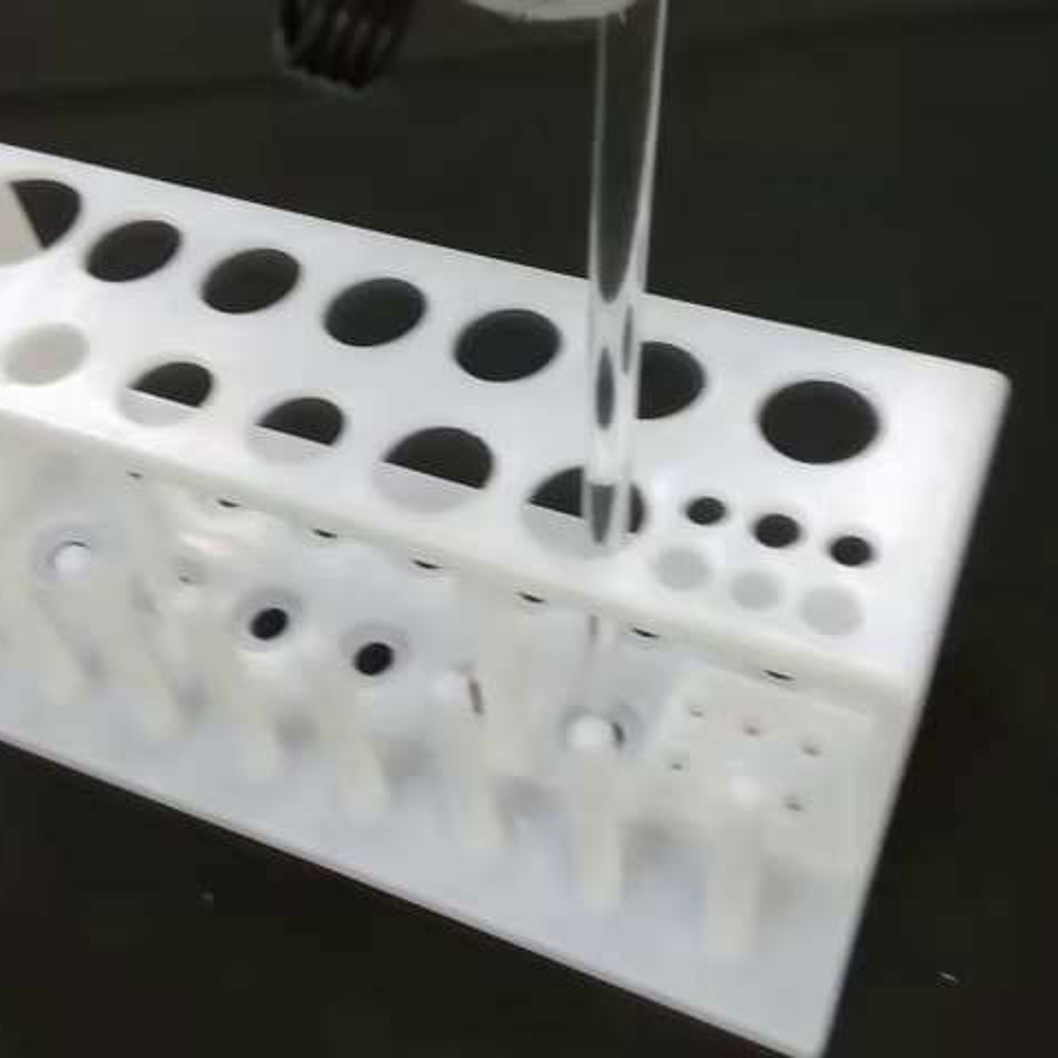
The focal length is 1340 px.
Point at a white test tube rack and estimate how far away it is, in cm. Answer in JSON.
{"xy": [327, 508], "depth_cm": 23.5}
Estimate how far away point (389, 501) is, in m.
0.23
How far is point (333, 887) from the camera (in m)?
0.29
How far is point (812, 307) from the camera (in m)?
0.38
